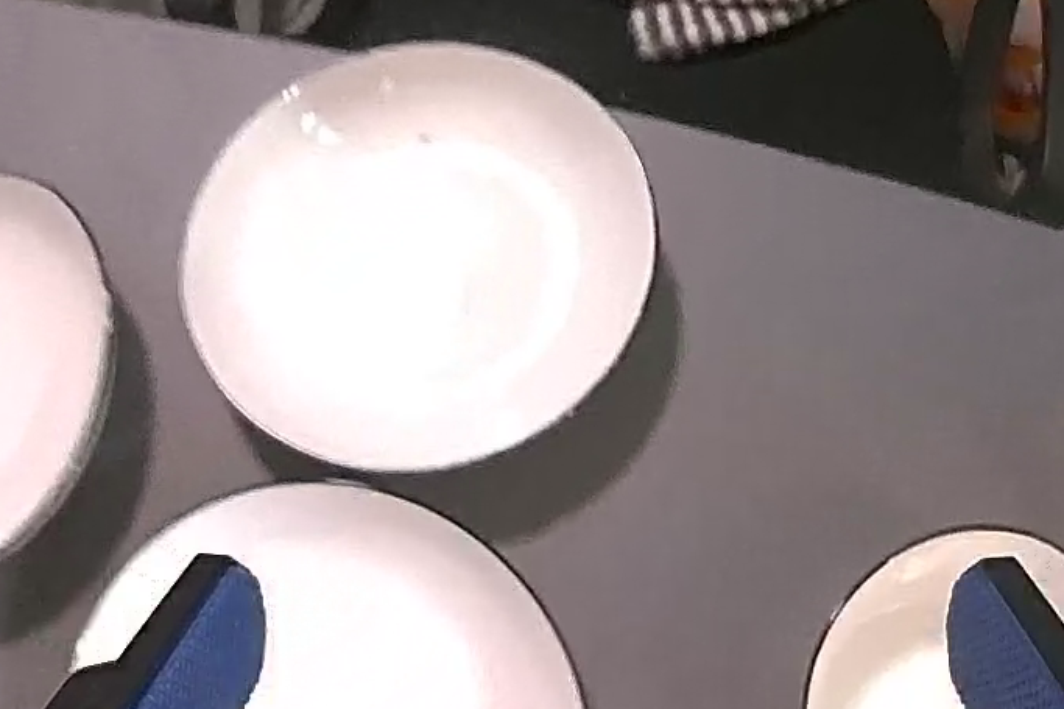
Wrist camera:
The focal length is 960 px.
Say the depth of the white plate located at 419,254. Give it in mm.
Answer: 354 mm.
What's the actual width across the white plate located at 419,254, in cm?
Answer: 17.0 cm.
